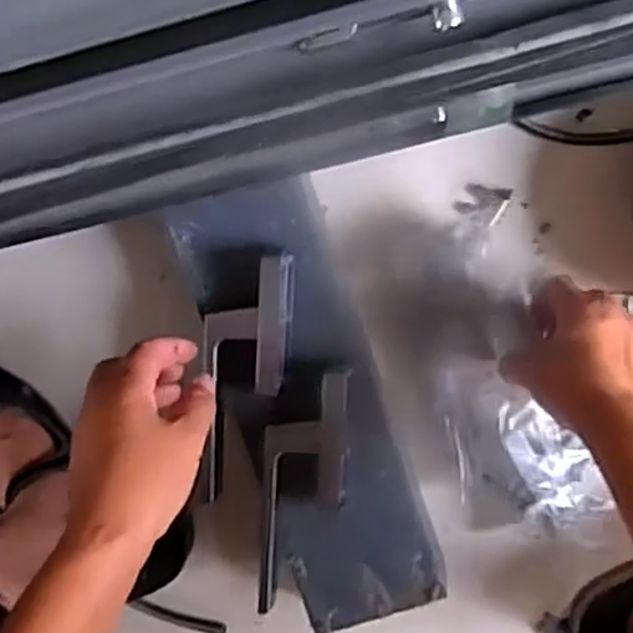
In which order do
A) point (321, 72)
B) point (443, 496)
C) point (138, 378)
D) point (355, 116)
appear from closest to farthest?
1. point (321, 72)
2. point (138, 378)
3. point (355, 116)
4. point (443, 496)

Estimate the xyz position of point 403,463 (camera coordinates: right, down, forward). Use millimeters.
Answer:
(60, 101, 593)

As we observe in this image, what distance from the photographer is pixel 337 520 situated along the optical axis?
60.1cm

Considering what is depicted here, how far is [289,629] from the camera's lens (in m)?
0.69

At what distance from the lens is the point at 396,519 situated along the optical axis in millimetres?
600

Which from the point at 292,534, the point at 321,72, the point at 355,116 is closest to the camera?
the point at 321,72

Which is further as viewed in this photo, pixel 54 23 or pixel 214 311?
pixel 214 311

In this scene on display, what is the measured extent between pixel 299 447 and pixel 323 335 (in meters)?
0.08

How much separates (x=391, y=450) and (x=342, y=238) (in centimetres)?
16.4

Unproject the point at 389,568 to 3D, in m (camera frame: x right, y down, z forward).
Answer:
(0.052, 0.176, 0.606)

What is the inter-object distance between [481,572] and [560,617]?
0.07 meters

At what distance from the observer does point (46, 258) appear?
0.68 m

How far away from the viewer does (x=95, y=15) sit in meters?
0.22

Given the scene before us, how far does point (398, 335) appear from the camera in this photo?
64.6 centimetres

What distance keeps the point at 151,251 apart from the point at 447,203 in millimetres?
228

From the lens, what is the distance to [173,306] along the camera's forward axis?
0.67m

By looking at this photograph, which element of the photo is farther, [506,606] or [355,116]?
[506,606]

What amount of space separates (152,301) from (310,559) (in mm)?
227

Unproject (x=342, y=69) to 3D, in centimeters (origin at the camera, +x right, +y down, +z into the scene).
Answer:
(0.8, -8.1, 27.2)

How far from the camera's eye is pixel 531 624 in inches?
26.05

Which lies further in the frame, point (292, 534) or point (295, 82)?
point (292, 534)

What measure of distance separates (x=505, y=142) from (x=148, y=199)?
0.855 feet

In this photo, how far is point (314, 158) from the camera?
0.57 meters
